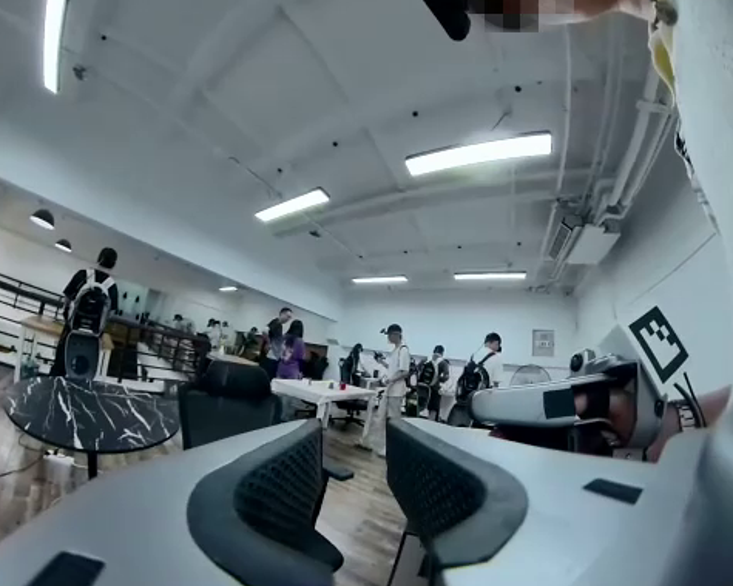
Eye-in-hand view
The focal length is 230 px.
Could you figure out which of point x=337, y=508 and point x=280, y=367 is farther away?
Point x=280, y=367 is further.
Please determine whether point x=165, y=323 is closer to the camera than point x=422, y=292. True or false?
true
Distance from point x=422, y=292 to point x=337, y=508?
It's about 5.47 m.
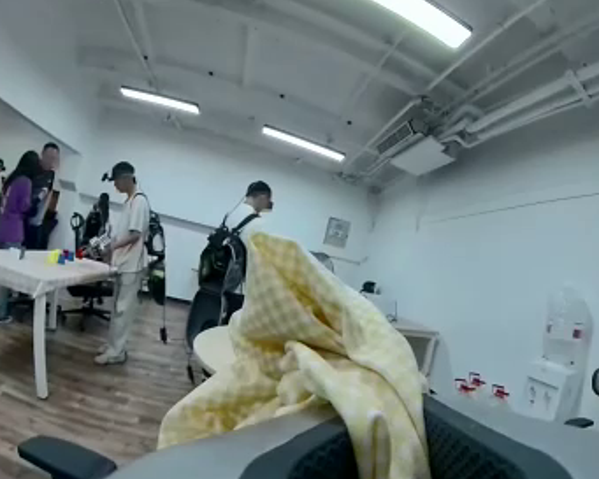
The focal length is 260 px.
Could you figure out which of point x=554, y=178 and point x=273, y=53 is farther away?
Point x=273, y=53 is further.
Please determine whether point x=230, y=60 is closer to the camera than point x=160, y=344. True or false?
false
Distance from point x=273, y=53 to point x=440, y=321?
It's about 4.27 m.
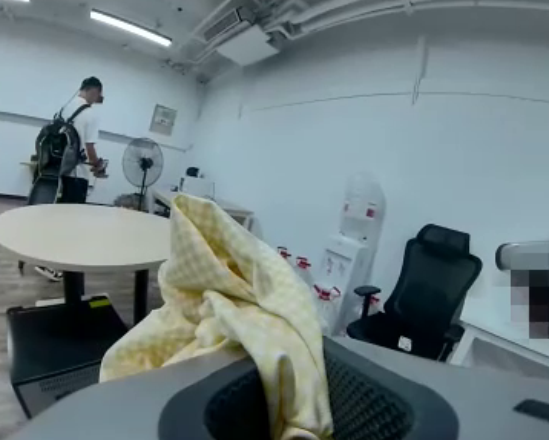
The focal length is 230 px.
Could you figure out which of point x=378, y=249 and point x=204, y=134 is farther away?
Point x=204, y=134 is further.
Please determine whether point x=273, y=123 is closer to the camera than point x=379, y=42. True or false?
false
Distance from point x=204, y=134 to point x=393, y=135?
It's about 4.17 m.
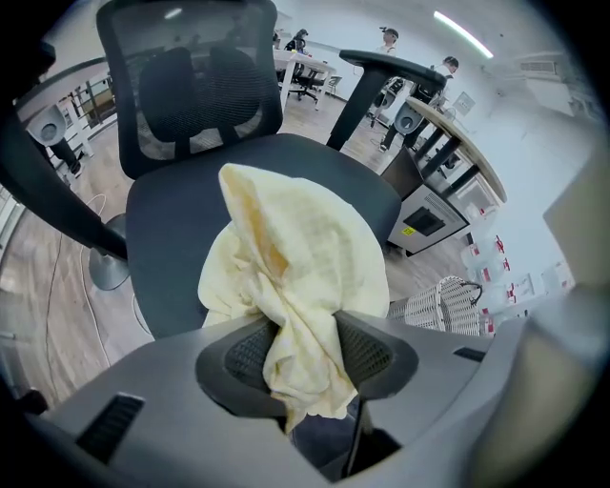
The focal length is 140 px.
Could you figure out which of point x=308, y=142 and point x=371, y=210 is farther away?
Point x=308, y=142 is further.
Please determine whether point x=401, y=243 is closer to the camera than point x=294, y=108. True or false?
true
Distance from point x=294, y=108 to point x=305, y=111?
It's about 0.20 m.
